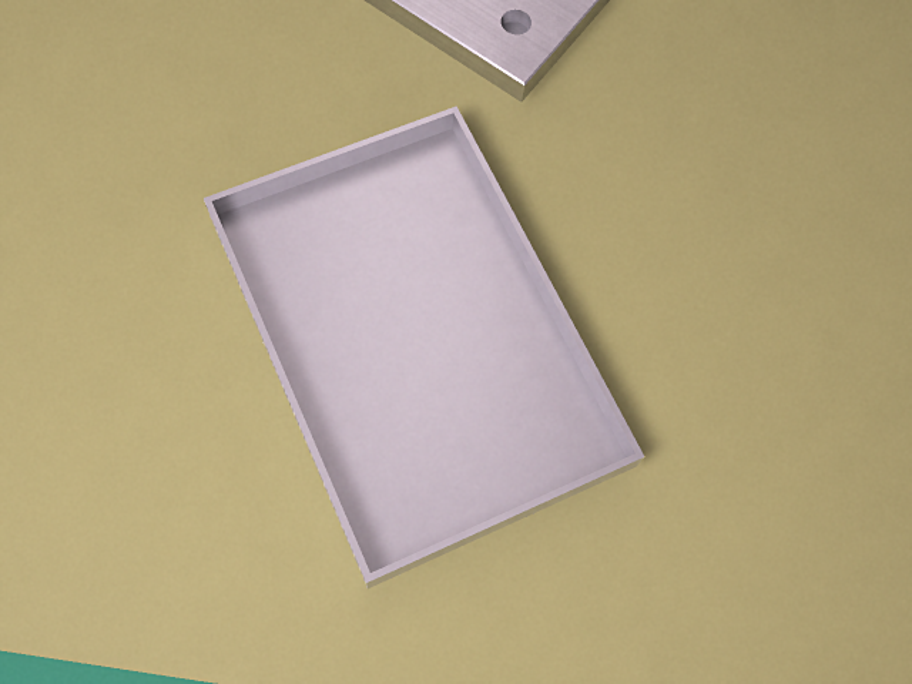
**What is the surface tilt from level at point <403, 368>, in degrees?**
0 deg.

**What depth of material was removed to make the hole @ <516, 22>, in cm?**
0.6 cm.

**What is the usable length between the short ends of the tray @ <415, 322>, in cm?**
10.9 cm.

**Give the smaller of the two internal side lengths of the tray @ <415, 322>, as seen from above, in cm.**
7.2 cm.

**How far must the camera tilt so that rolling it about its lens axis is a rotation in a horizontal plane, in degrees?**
22 deg.

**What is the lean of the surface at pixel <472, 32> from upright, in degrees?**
90 deg.

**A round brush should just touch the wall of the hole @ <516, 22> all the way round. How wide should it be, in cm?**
0.9 cm.

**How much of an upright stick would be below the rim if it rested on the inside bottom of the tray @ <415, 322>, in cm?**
0.8 cm.

